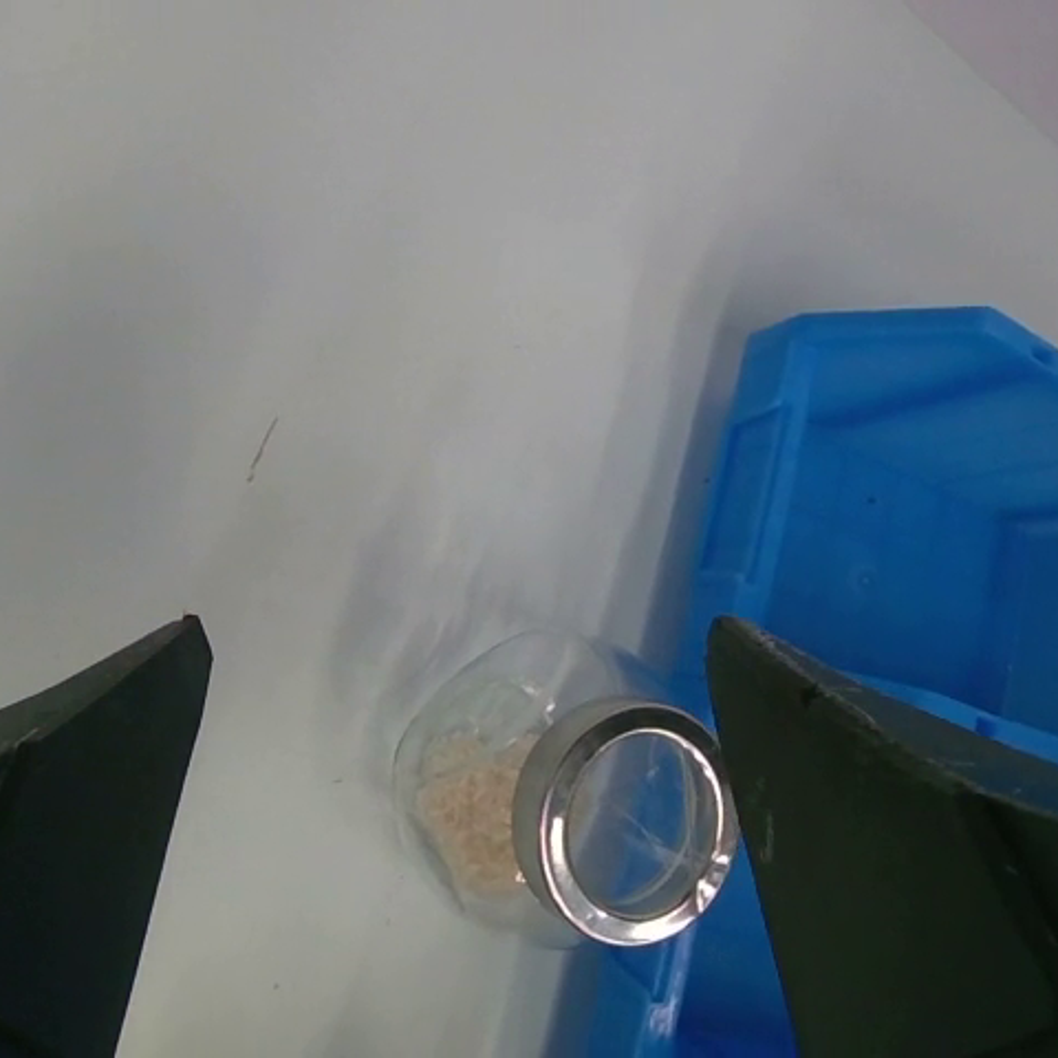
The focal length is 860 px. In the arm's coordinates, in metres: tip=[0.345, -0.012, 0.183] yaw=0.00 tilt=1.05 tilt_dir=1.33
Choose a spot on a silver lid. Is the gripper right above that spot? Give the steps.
Silver lid: at (585, 737)
Spot straight below the gripper: (276, 639)
Gap right in the image: about 0.068 m
Gap up in the image: about -0.027 m
Image right, in the arm's axes = (cos(yaw), sin(yaw)) = (cos(0.00), sin(0.00)) = (1.000, 0.000)
Image up, in the arm's axes = (-sin(yaw), cos(yaw)) = (0.000, 1.000)
Move = gap right * image right + gap up * image up = 0.068 * (1.000, 0.000) + (-0.027) * (0.000, 1.000) = (0.068, -0.027) m
Goal = tip + move = (0.345, -0.012) + (0.068, -0.027) = (0.413, -0.039) m
Distance to move = sqrt(0.068^2 + (-0.027)^2) = 0.073 m
Lined up (within 0.02 m)? 0.073 >= 0.02, so no
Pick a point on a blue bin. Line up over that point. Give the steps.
Blue bin: at (933, 512)
Spot straight below the gripper: (276, 639)
Gap right in the image: about 0.331 m
Gap up in the image: about 0.063 m
Image right, in the arm's axes = (cos(yaw), sin(yaw)) = (cos(0.00), sin(0.00)) = (1.000, 0.000)
Image up, in the arm's axes = (-sin(yaw), cos(yaw)) = (0.000, 1.000)
Move = gap right * image right + gap up * image up = 0.331 * (1.000, 0.000) + 0.063 * (0.000, 1.000) = (0.331, 0.063) m
Goal = tip + move = (0.345, -0.012) + (0.331, 0.063) = (0.676, 0.051) m
Distance to move = sqrt(0.331^2 + 0.063^2) = 0.337 m
Lined up before moving (within 0.02 m)? 0.337 >= 0.02, so no
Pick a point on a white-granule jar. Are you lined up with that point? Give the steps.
White-granule jar: at (560, 799)
Spot straight below the gripper: (276, 639)
Gap right in the image: about 0.060 m
Gap up in the image: about -0.043 m
Image right, in the arm's axes = (cos(yaw), sin(yaw)) = (cos(0.00), sin(0.00)) = (1.000, 0.000)
Image up, in the arm's axes = (-sin(yaw), cos(yaw)) = (0.000, 1.000)
Move = gap right * image right + gap up * image up = 0.060 * (1.000, 0.000) + (-0.043) * (0.000, 1.000) = (0.060, -0.043) m
Goal = tip + move = (0.345, -0.012) + (0.060, -0.043) = (0.405, -0.055) m
Distance to move = sqrt(0.060^2 + (-0.043)^2) = 0.074 m
Lined up (within 0.02 m)? 0.074 >= 0.02, so no
